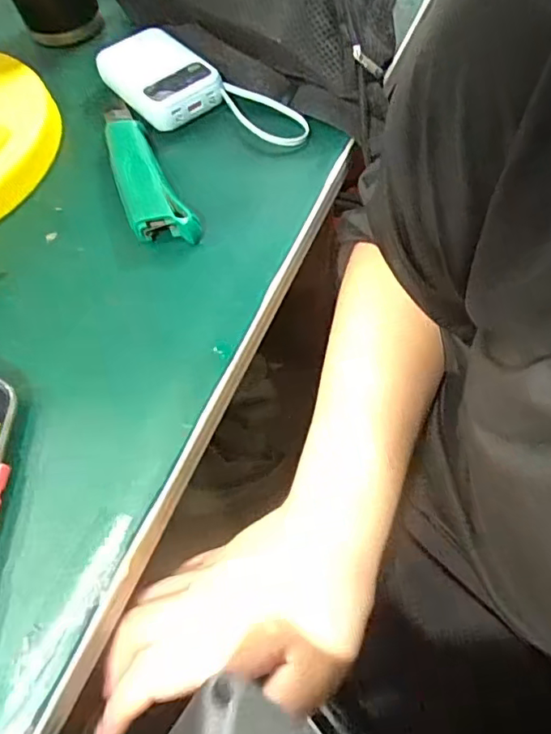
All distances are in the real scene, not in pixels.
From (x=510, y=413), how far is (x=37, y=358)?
0.262 metres

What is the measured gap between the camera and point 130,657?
27.4 cm

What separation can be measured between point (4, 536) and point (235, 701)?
14.5cm

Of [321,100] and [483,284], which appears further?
[321,100]

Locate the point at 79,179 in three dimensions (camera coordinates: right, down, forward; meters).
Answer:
(-0.139, -0.139, 0.402)

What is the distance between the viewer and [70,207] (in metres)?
0.392

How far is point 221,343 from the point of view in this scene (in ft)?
1.054

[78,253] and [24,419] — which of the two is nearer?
[24,419]

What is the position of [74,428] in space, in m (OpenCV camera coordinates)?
(-0.107, 0.032, 0.309)

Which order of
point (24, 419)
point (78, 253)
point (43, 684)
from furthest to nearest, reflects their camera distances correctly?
point (78, 253) > point (24, 419) > point (43, 684)

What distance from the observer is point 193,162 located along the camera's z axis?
397 millimetres

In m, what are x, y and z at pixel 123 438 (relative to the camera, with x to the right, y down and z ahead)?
(-0.079, 0.037, 0.301)

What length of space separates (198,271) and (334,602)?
0.210 m

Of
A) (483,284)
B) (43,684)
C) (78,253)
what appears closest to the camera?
(483,284)

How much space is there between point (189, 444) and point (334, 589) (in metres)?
0.103

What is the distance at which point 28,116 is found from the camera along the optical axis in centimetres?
41.8

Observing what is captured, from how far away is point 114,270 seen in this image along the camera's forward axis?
36.0 cm

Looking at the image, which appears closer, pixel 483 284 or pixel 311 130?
pixel 483 284

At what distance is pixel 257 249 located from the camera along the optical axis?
359mm

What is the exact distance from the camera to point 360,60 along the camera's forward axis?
0.369 m

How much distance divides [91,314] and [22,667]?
7.30 inches

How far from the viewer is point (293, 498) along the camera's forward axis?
30.5 centimetres

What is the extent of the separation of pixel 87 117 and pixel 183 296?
0.203m
